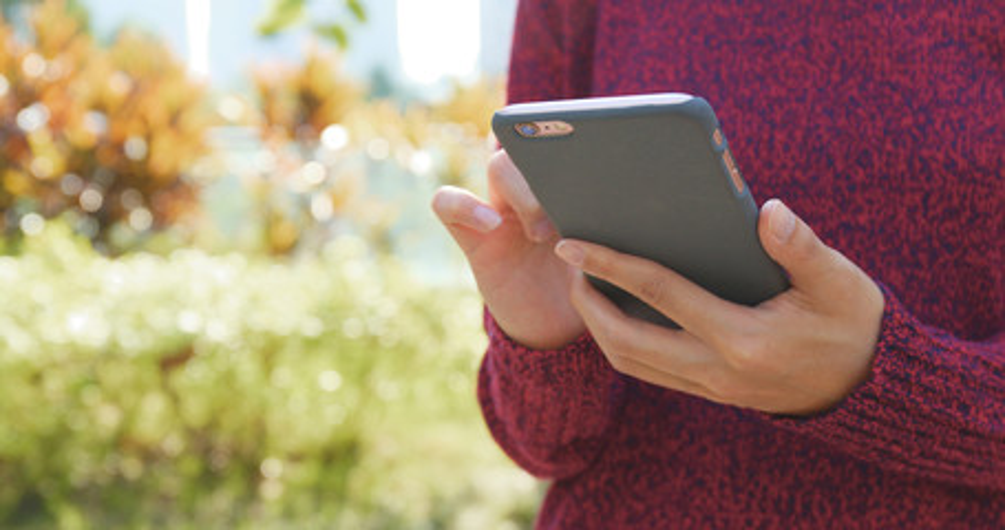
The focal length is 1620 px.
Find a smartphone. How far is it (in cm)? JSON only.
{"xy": [646, 188], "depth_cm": 57.6}
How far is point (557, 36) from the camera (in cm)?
75.8
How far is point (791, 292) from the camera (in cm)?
58.3
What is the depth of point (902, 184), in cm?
65.5
